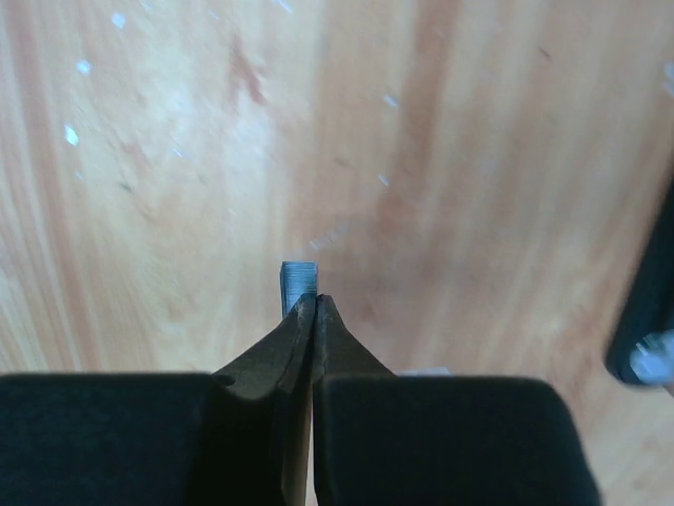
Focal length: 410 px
The depth of the spot at pixel (382, 140) is 6.0in.
The distance from the camera to the stapler at (645, 306) is 7.1in.
From where the picture was taken, the staples at (299, 280) is about 6.0in away.
Looking at the spot at pixel (571, 183) and the spot at pixel (438, 38), the camera sits closer to the spot at pixel (438, 38).
